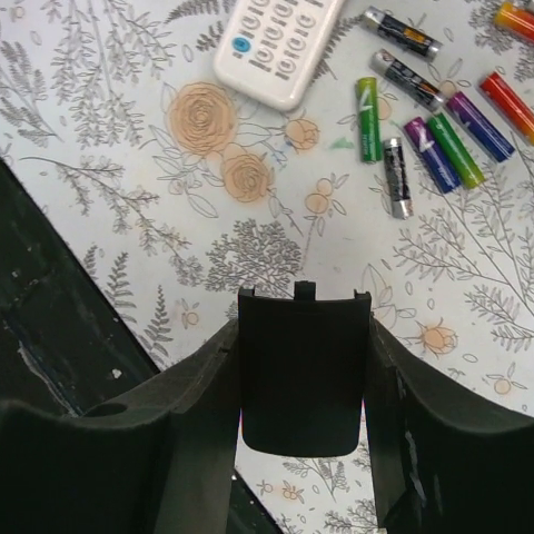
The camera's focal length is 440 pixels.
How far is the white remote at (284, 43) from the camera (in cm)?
21.6
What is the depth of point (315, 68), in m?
0.219
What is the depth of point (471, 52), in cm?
22.6
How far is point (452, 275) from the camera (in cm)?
24.5
